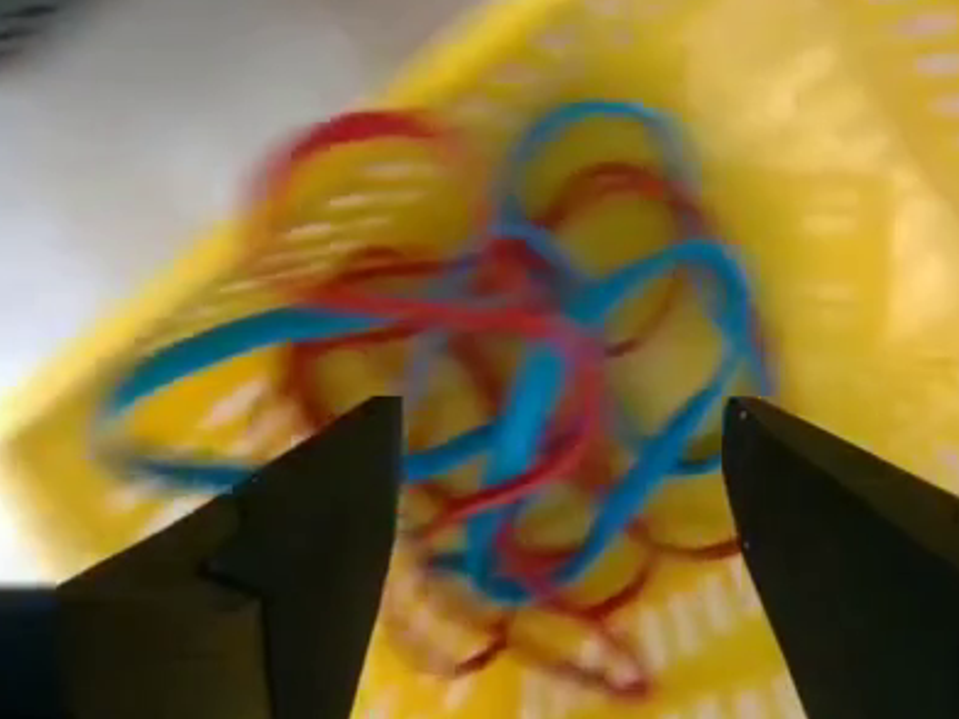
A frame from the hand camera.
State the lateral offset of the yellow bin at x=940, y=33 with respect to the gripper tips. Measure in cm. Return JSON. Positive means right. Answer: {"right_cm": 5.5}
Up or down, and how much, to bring the fingers in line with the yellow bin in the wrist camera picture in cm? Return JSON. Count up as positive. Answer: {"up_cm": 5.1}
how much further does the gripper need to advance to be level with the yellow bin
Measure in cm. Return JSON. Answer: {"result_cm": 2.4}
